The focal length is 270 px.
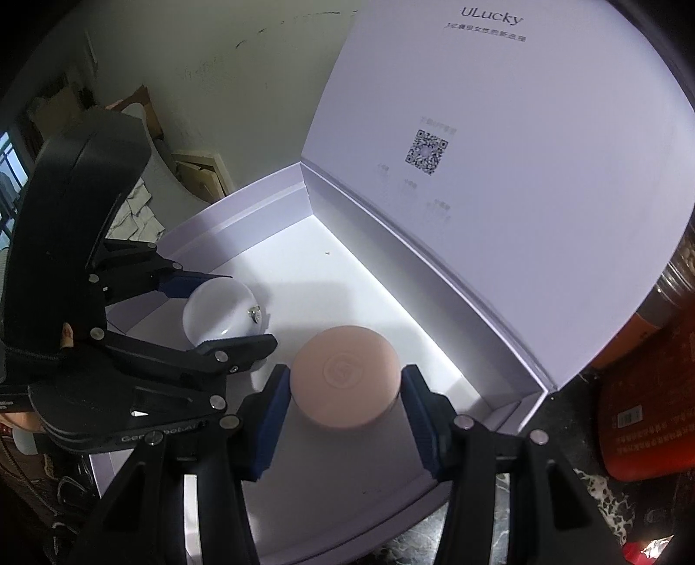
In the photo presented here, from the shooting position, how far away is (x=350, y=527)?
97mm

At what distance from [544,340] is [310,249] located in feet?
0.580

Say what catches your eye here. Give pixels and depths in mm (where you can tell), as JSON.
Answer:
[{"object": "open white box", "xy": [243, 204], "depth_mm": 190}, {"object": "red container", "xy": [642, 412]}]

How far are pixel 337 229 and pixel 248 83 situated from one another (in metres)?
0.406

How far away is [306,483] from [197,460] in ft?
0.298

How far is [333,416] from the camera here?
101 mm

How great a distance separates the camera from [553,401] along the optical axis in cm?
12.7

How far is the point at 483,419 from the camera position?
0.420ft

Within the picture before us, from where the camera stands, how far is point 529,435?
0.063m

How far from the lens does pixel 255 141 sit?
1.535 ft

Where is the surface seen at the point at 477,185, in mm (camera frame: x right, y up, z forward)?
(55, 48, 94)

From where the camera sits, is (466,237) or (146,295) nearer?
(466,237)

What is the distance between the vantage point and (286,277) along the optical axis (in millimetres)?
200

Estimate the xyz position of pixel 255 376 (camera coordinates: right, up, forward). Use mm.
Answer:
(-58, -49, 161)

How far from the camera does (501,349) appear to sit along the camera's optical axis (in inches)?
3.99

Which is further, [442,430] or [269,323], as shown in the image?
[269,323]

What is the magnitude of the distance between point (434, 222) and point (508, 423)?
9.7 centimetres

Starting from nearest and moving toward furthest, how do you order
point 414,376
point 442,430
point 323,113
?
point 442,430 < point 414,376 < point 323,113
